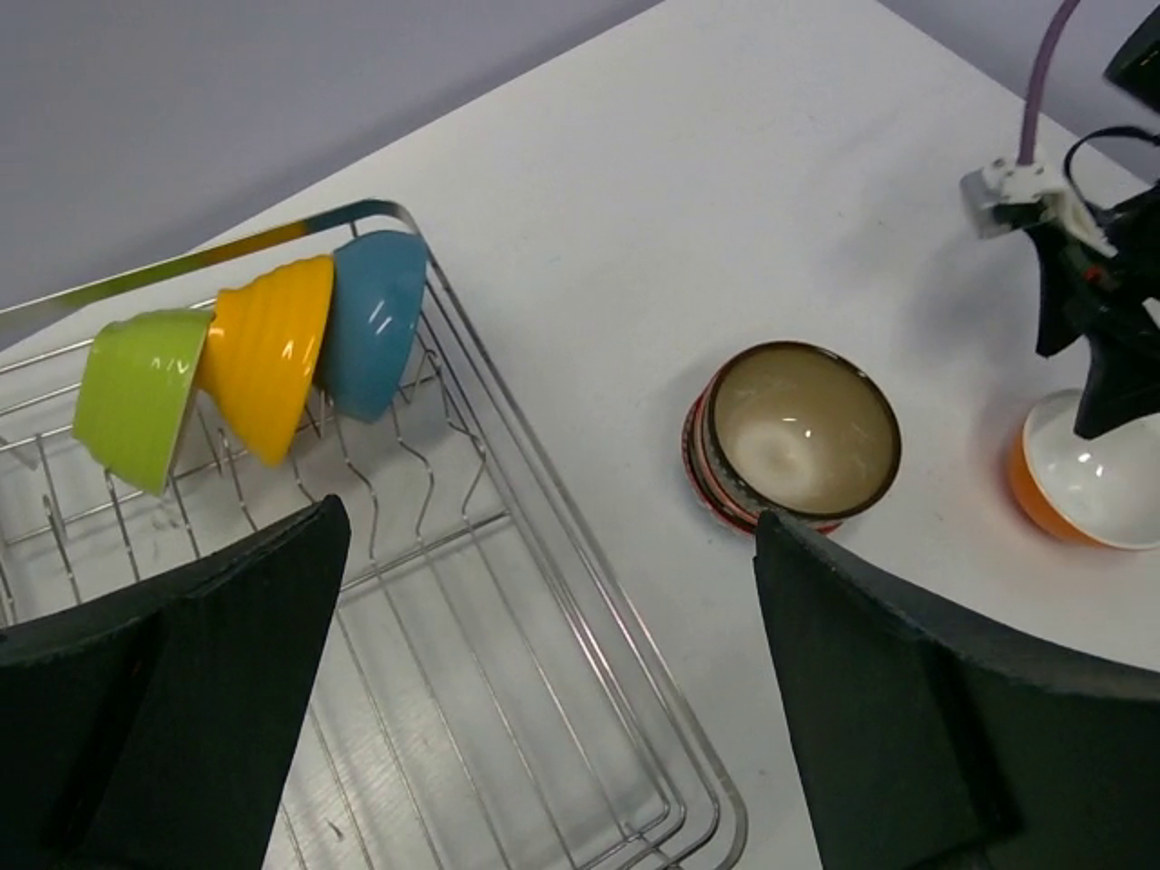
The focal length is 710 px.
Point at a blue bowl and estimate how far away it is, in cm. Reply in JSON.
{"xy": [381, 270], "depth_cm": 38.1}
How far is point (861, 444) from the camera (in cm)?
41.9
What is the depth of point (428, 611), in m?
0.434
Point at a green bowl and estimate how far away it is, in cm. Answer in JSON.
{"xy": [135, 397], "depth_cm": 34.6}
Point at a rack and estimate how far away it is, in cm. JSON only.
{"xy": [501, 720], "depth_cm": 41.2}
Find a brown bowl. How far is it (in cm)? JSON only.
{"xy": [800, 434], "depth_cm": 45.0}
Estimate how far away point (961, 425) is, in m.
0.538
